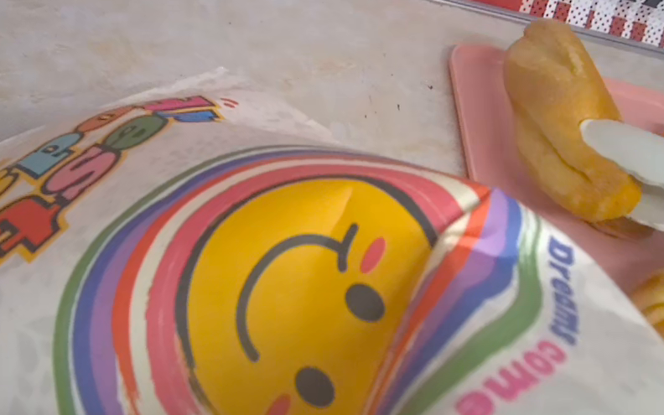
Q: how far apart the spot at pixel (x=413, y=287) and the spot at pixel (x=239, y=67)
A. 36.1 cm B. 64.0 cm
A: A.
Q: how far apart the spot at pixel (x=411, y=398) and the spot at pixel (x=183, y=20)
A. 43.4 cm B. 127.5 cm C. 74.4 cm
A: A.
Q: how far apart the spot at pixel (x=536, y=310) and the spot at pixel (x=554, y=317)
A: 0.3 cm.
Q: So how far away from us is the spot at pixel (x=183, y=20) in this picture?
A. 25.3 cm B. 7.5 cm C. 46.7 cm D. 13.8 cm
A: C.
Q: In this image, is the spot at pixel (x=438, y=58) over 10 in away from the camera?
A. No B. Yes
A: B.
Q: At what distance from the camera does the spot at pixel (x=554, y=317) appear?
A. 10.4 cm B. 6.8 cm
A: A.
